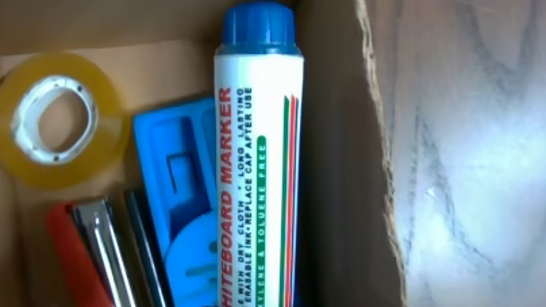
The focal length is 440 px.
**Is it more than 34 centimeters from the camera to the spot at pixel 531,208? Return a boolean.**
false

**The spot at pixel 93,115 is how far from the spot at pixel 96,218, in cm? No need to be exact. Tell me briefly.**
~4 centimeters

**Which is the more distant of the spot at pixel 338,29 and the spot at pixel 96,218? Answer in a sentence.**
The spot at pixel 96,218 sits farther back.

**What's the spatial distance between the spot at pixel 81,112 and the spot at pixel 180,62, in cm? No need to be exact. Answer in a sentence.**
I'd say 5 centimeters.

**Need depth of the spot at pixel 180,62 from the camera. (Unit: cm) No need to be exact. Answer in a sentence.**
I'd estimate 20 centimeters.

